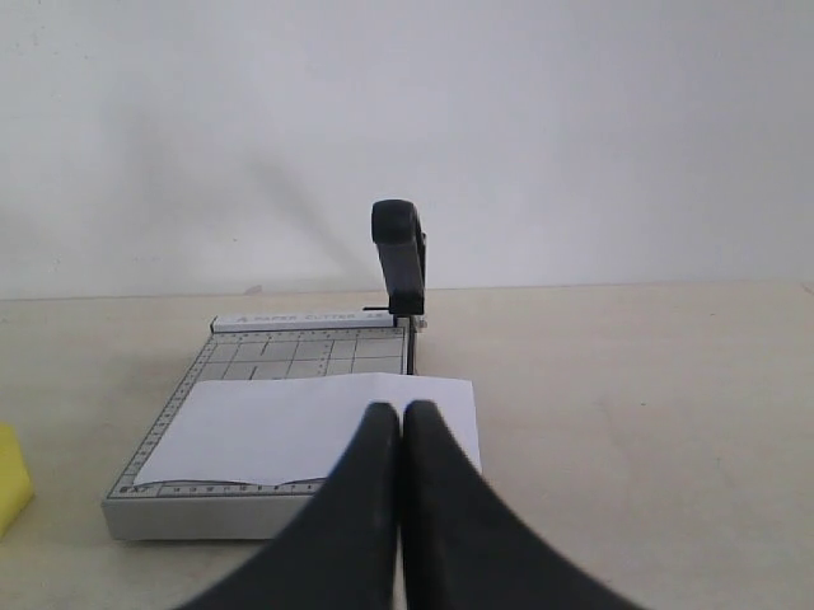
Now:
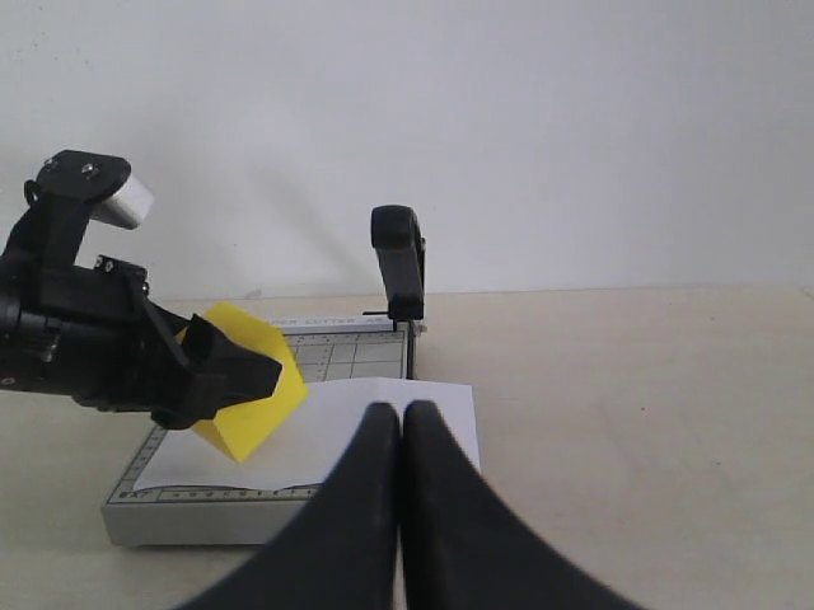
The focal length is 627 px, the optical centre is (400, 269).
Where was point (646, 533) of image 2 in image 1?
[647, 528]
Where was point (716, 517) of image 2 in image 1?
[716, 513]
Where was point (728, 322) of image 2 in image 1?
[728, 318]
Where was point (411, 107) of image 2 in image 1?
[412, 102]
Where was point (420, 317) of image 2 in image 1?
[420, 312]
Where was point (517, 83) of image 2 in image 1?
[518, 78]
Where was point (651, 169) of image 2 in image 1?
[652, 165]
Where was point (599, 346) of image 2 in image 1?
[600, 342]
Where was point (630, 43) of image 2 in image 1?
[631, 38]
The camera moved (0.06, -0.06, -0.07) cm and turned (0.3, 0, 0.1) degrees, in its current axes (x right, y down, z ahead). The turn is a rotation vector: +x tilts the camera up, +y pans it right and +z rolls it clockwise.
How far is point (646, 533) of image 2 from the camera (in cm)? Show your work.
Same point in image 1: (647, 528)
Lens distortion: small
With the camera's turn undone = (647, 528) rotated by (-0.3, 0, -0.1) degrees = (648, 531)
Parallax in x = 648 - 646 = 2 px, too small to triangulate
Depth ≈ 38.2 cm
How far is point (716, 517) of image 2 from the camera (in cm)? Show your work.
Same point in image 1: (716, 513)
Lens distortion: small
With the camera's turn undone = (716, 513) rotated by (-0.3, 0, -0.1) degrees = (717, 516)
Parallax in x = 717 - 716 = 1 px, too small to triangulate
Depth ≈ 39.0 cm
